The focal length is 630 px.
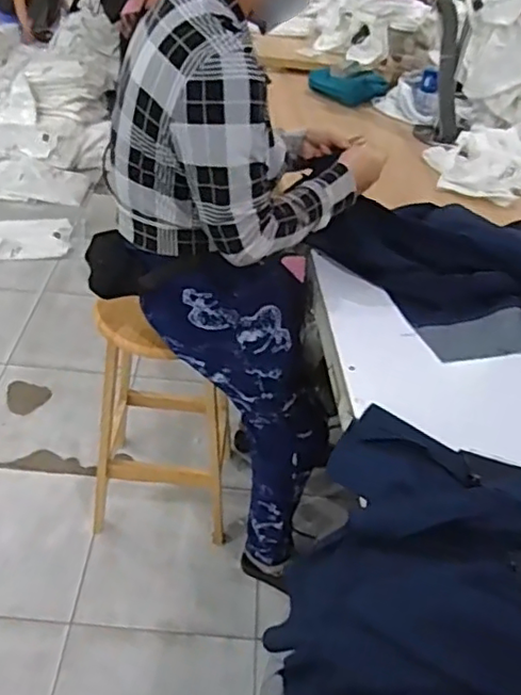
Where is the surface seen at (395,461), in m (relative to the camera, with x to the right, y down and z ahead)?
(0.164, 0.138, 0.774)

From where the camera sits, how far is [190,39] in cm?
78.6

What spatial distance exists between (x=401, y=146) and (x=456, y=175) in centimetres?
18.5

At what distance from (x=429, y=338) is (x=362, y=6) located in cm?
127.0

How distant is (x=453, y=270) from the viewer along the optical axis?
3.505ft

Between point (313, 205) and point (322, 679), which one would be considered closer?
point (322, 679)

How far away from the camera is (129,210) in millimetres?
963

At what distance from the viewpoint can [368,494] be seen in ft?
2.57

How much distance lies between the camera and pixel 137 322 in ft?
3.69

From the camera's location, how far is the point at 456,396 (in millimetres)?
892

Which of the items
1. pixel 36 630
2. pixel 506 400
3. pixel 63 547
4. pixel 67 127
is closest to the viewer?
pixel 506 400

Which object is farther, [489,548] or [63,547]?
[63,547]

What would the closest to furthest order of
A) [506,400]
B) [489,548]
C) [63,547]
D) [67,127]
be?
1. [489,548]
2. [506,400]
3. [63,547]
4. [67,127]

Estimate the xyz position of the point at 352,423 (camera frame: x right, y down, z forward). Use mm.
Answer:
(118, 98, 816)

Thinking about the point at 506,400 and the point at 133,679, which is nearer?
the point at 506,400

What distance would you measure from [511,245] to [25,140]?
2214 millimetres

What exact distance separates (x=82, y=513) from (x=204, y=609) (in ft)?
1.19

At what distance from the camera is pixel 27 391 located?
67.08 inches

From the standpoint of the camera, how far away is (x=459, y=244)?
108.9cm

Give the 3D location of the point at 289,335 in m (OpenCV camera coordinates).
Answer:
(0.050, -0.021, 1.099)

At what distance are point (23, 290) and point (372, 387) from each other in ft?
4.92

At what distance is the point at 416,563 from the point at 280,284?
0.59 metres

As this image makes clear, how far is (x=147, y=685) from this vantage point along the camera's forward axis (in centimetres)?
119.3
